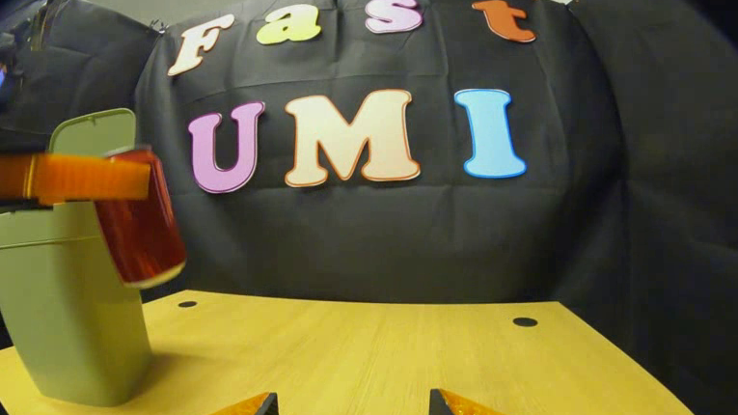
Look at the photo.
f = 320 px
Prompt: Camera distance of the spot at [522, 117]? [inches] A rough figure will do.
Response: 31 inches.

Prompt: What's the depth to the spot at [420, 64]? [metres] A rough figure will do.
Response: Roughly 0.86 metres.

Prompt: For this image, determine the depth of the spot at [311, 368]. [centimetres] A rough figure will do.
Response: Looks like 40 centimetres.

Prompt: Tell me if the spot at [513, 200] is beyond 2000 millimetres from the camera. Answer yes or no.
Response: no

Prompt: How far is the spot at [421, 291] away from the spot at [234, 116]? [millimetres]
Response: I get 833 millimetres.

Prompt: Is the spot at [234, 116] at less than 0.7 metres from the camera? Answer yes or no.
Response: no

